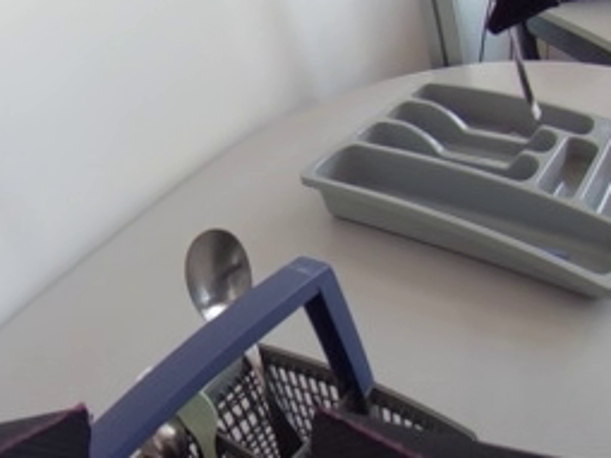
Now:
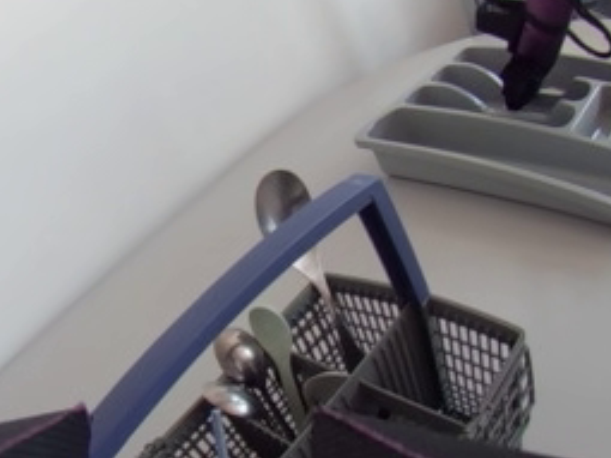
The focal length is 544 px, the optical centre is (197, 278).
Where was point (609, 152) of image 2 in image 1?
[574, 211]
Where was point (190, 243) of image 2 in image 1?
[120, 273]
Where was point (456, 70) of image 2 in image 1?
[414, 108]
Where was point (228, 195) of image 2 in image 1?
[155, 228]
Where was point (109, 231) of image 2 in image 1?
[36, 253]
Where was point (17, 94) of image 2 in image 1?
out of view
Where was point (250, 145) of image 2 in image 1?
[186, 172]
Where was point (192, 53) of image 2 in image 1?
[138, 70]
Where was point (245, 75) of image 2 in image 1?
[192, 95]
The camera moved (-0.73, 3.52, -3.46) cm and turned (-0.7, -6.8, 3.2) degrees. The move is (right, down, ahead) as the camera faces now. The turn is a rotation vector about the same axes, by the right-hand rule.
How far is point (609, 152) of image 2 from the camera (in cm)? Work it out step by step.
Match in image 1: (574, 211)
Lens distortion: too large to triangulate
Depth ≈ 40.0 cm
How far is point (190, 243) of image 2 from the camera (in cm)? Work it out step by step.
Match in image 1: (120, 273)
Lens distortion: small
Without the rotation = (120, 273) rotated by (0.7, 6.8, -3.2) degrees = (185, 269)
Disparity in y = 269 - 243 = 26 px
Pixels from centre = 269 - 278 = -9 px
Depth = (focal length * move down - pixels from centre * move ahead) / disparity = (544 * 3.52 - (-9) * (-3.46)) / 26 = (1914.88 - 31.14) / 26 = 1883.74 / 26 = 72.5 cm
